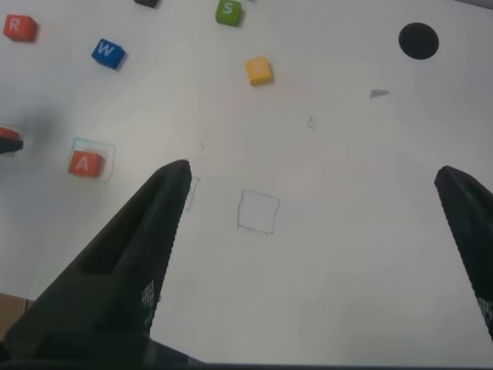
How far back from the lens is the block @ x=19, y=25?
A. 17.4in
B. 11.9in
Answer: A. 17.4in
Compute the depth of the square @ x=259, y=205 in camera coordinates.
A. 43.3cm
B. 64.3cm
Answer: A. 43.3cm
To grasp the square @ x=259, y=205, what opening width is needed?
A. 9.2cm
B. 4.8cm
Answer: B. 4.8cm
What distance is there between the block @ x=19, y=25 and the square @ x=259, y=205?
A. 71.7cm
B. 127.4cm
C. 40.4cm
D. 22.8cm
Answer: C. 40.4cm
